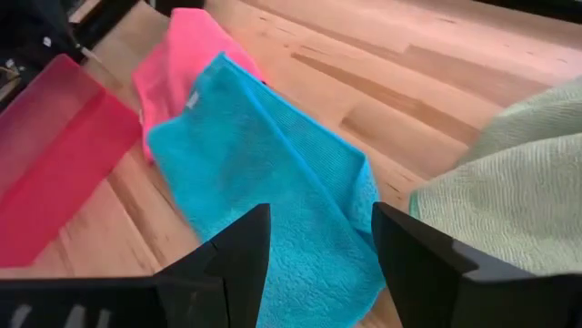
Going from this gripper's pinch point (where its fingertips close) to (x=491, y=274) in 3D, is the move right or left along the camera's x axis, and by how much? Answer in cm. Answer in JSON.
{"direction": "right", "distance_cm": 2.8}

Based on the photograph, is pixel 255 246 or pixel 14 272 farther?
pixel 14 272

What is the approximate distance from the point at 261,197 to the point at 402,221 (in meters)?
0.21

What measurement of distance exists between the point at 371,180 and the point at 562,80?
0.17 metres

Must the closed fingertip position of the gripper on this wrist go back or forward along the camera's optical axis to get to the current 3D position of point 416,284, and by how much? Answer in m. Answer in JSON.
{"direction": "back", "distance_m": 0.035}

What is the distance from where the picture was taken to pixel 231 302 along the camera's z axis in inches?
2.49

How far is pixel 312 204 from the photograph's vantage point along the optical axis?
10.55 inches

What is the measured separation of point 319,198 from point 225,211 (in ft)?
0.33

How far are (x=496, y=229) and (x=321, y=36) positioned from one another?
275 millimetres

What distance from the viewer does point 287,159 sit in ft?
0.97

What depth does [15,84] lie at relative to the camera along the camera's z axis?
0.57 meters

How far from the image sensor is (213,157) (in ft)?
1.08

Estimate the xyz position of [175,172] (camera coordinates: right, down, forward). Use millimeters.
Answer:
(-136, 8, 331)

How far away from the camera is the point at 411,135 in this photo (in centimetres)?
26.3

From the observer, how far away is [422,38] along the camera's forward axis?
30.0cm

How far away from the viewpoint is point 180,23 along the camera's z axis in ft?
1.30

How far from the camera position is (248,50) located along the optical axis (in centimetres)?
38.9

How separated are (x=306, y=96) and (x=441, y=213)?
0.19 metres

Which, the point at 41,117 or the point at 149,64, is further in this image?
the point at 41,117

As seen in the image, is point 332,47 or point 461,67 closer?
point 461,67

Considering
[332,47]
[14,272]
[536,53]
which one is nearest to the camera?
[536,53]

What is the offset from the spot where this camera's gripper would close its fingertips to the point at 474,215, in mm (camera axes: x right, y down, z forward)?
(102, 13, 76)

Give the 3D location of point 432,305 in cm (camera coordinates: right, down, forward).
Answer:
(3.1, 3.2, 6.8)

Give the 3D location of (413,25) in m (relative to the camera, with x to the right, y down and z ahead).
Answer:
(0.125, -0.149, 0.311)

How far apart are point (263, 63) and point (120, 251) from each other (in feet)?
0.91

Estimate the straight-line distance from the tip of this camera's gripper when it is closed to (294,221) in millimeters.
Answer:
162

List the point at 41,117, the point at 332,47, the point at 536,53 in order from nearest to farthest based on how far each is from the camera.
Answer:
the point at 536,53, the point at 332,47, the point at 41,117
